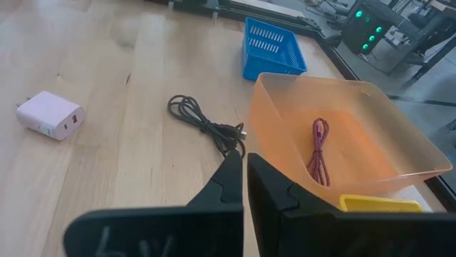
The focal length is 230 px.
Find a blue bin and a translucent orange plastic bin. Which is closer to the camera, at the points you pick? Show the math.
Blue bin: at (271, 52), depth ≈ 52.5 cm
Translucent orange plastic bin: at (382, 157), depth ≈ 39.8 cm
Compare the depths: 39.8 < 52.5
Closer to the camera: translucent orange plastic bin
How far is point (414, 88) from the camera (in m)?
2.96
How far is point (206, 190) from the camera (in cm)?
6.8
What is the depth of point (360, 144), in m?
0.40
